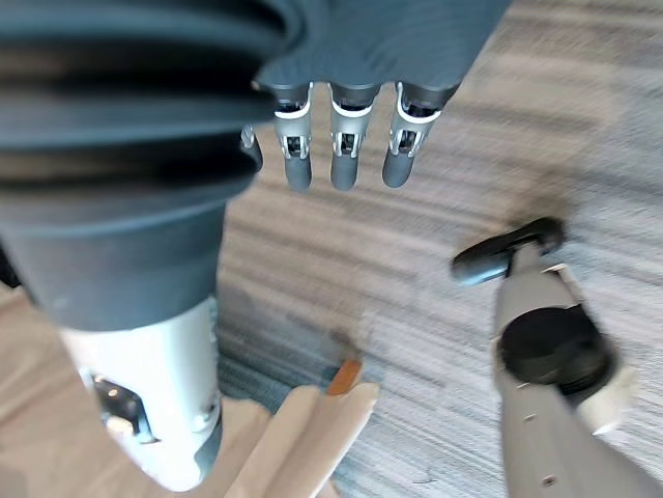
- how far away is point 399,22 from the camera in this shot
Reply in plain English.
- Along the camera's viewing axis, point 399,22 is 6.2 centimeters out.
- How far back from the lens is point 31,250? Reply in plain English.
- The scene depth at point 31,250 is 6.4 centimeters.
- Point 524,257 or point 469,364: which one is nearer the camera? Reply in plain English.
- Comparing point 524,257 and point 469,364, the smaller distance from the camera belongs to point 524,257.
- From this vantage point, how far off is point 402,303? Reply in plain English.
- The depth of point 402,303 is 71.0 centimeters.
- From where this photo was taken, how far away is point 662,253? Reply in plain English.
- The distance between the camera and point 662,253 comes out to 49.0 centimeters.
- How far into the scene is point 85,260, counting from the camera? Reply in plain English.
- The scene depth at point 85,260 is 7.2 centimeters.
